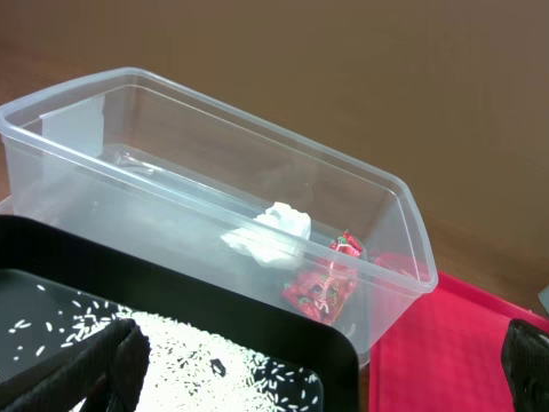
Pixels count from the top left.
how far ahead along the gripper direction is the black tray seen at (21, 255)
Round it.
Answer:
14 centimeters
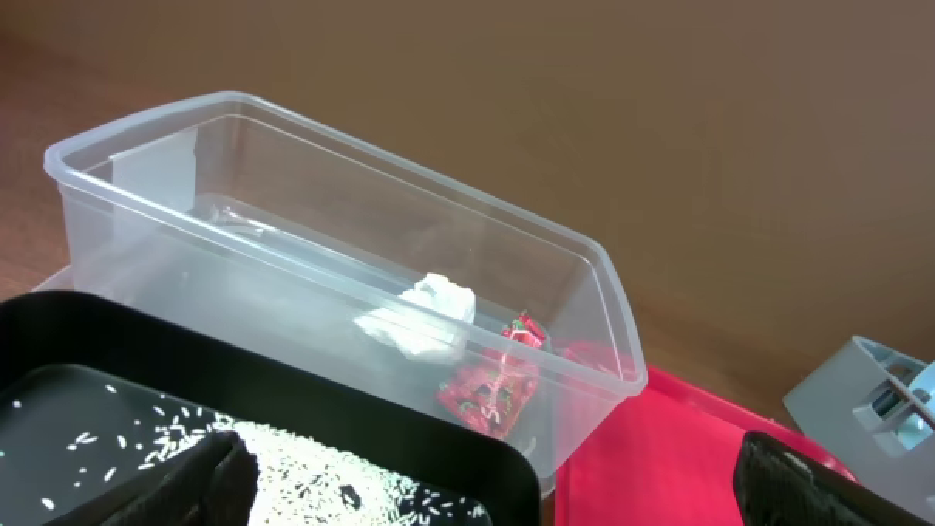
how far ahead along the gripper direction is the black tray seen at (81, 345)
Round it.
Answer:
14 centimeters
